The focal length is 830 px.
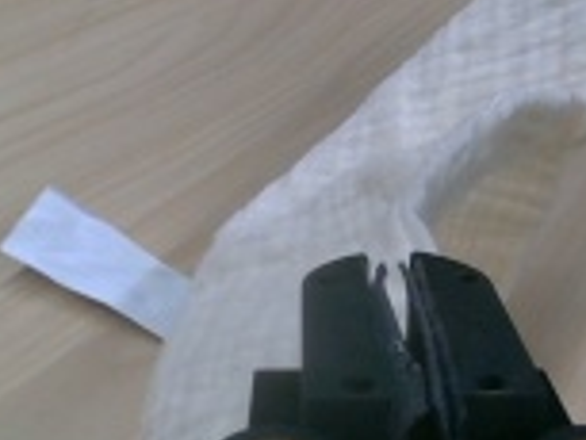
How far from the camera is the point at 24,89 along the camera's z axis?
1.179 feet

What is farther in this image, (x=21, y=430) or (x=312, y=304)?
(x=21, y=430)

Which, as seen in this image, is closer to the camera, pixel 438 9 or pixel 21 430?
pixel 21 430

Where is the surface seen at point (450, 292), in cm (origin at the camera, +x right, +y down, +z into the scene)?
(1.9, 0.9, 10.0)

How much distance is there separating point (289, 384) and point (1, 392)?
18.1 centimetres

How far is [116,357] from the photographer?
10.32 inches

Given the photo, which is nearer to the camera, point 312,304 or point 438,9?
point 312,304

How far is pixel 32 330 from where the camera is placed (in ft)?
0.865

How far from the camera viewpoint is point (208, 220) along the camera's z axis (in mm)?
321

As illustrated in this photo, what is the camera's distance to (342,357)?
0.087 metres

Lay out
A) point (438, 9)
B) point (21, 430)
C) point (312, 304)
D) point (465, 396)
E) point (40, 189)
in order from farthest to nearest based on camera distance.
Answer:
point (438, 9) → point (40, 189) → point (21, 430) → point (312, 304) → point (465, 396)

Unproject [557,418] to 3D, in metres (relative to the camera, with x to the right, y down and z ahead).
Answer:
(0.025, 0.019, 0.077)

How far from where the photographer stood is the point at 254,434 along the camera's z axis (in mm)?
75

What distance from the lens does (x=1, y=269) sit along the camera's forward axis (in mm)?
281

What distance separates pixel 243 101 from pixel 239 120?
15mm

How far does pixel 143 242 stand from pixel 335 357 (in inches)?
8.86

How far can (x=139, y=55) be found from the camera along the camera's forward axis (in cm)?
39.9

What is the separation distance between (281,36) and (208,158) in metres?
0.120

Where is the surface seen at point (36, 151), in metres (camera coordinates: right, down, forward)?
(-0.101, -0.027, 0.330)

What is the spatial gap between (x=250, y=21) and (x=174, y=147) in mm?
127

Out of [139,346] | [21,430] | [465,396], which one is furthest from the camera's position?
[139,346]

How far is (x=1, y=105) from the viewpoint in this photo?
34.8 centimetres

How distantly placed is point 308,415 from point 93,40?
35.1cm
